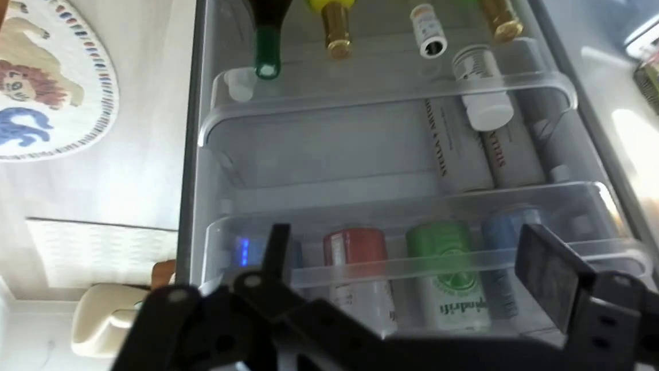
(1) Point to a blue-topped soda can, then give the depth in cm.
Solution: (505, 231), 43.4 cm
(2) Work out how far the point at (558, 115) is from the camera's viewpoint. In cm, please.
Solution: 47.6
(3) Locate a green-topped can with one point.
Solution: (441, 241)
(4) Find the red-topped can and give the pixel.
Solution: (358, 250)
